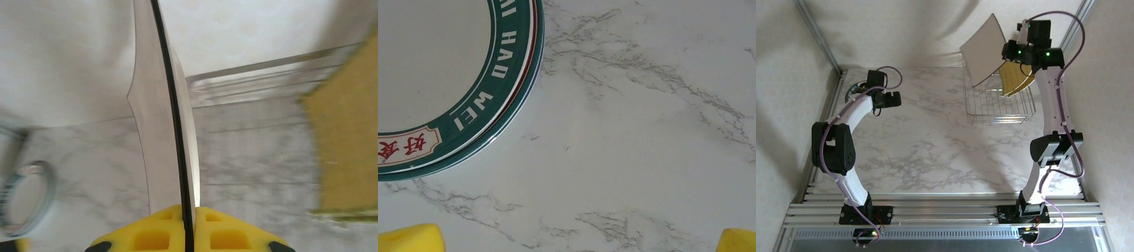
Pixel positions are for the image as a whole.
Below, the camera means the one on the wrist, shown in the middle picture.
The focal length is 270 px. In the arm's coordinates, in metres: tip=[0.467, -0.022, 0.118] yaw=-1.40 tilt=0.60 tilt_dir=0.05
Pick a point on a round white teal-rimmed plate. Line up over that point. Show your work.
Round white teal-rimmed plate: pixel (426, 81)
Going straight down, the gripper lands at: (570, 208)
Error right in the image: about -0.094 m
Error up in the image: about 0.083 m
Image right, in the arm's axes = (cos(yaw), sin(yaw)) = (cos(-1.40), sin(-1.40)) = (0.170, -0.985)
Image up, in the arm's axes = (-sin(yaw), cos(yaw)) = (0.985, 0.170)
Move = error right * image right + error up * image up = -0.094 * (0.170, -0.985) + 0.083 * (0.985, 0.170) = (0.066, 0.107) m
Goal = tip + move = (0.467, -0.022) + (0.066, 0.107) = (0.533, 0.085) m
Distance to move = sqrt(0.066^2 + 0.107^2) = 0.126 m
Lined up already (within 0.02 m)? 0.126 >= 0.02, so no
